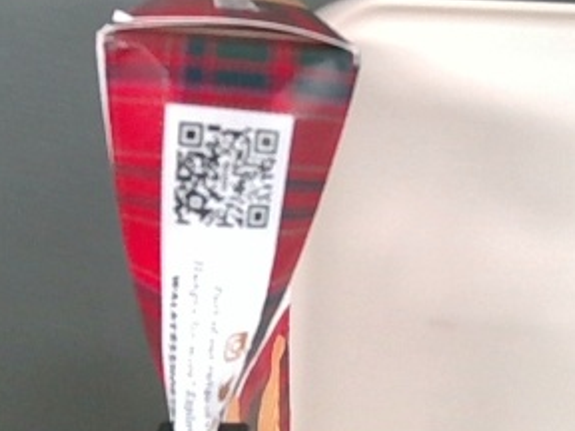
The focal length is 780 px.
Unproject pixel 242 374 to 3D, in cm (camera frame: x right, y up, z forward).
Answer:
(-0.8, -2.6, 13.0)

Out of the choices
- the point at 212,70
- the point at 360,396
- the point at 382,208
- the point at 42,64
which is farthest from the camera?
the point at 360,396

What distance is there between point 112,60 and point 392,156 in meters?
0.187

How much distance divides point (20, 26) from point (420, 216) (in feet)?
0.544

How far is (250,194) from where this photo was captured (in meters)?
0.122

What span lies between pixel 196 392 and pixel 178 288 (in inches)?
0.71

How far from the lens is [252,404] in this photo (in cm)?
18.1

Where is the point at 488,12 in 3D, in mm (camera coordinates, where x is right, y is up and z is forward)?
(73, 74, 284)

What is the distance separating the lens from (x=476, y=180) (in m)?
0.301

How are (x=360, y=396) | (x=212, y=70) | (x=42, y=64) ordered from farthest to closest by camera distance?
1. (x=360, y=396)
2. (x=42, y=64)
3. (x=212, y=70)

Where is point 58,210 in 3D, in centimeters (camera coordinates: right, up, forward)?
(-8.9, 0.2, 29.7)

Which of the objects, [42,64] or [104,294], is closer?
[42,64]

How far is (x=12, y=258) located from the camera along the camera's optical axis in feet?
0.987

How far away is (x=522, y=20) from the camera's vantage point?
0.936 feet

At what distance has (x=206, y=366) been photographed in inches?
5.00

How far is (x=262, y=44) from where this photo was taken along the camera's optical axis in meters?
0.119

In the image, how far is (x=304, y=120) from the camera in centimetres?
12.2

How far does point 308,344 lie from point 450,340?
5.8 cm

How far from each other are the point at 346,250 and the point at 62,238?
0.364ft

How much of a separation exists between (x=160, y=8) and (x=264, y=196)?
38mm

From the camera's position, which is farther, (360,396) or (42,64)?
(360,396)

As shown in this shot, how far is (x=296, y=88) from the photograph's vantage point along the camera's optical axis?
121 mm

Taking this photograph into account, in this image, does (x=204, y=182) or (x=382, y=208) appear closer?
(x=204, y=182)
